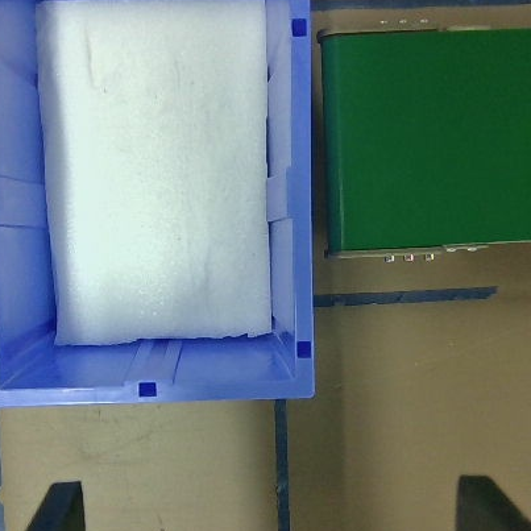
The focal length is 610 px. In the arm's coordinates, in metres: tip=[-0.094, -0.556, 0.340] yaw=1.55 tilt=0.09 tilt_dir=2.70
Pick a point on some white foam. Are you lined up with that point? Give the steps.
White foam: at (154, 83)
Where the gripper would land: (223, 337)
Gap right in the picture ≈ -0.047 m
Gap up in the picture ≈ 0.195 m
Picture right, in the arm's axes = (cos(yaw), sin(yaw)) = (cos(1.55), sin(1.55)) = (0.021, 1.000)
Picture up, in the arm's axes = (-sin(yaw), cos(yaw)) = (-1.000, 0.021)
Move = gap right * picture right + gap up * picture up = -0.047 * (0.021, 1.000) + 0.195 * (-1.000, 0.021) = (-0.196, -0.043) m
New position = tip + move = (-0.094, -0.556) + (-0.196, -0.043) = (-0.290, -0.599) m
Length of the move = sqrt((-0.196)^2 + (-0.043)^2) = 0.201 m
Lined up (within 0.02 m)? 0.201 >= 0.02, so no
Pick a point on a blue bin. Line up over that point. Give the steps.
Blue bin: at (23, 372)
Where the gripper would land: (223, 337)
Gap right in the picture ≈ -0.135 m
Gap up in the picture ≈ -0.010 m
Picture right, in the arm's axes = (cos(yaw), sin(yaw)) = (cos(1.55), sin(1.55)) = (0.021, 1.000)
Picture up, in the arm's axes = (-sin(yaw), cos(yaw)) = (-1.000, 0.021)
Move = gap right * picture right + gap up * picture up = -0.135 * (0.021, 1.000) + (-0.010) * (-1.000, 0.021) = (0.007, -0.135) m
New position = tip + move = (-0.094, -0.556) + (0.007, -0.135) = (-0.087, -0.691) m
Length of the move = sqrt(0.007^2 + (-0.135)^2) = 0.135 m
Lined up before the move (within 0.02 m)? 0.135 >= 0.02, so no
